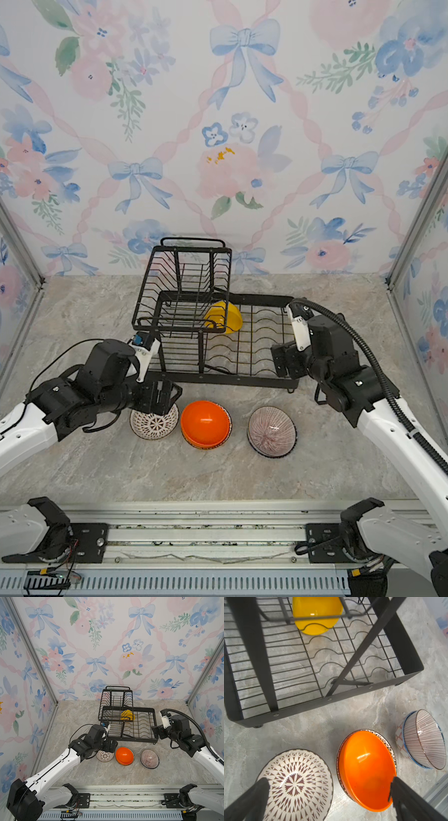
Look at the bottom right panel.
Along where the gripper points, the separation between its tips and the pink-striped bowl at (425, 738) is 18.0cm.
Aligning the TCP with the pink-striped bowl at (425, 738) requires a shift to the right.
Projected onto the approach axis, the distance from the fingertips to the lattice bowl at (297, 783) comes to 8.8cm.
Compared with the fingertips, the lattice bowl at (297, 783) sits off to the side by 5.7cm left.
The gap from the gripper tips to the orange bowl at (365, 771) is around 15.9cm.
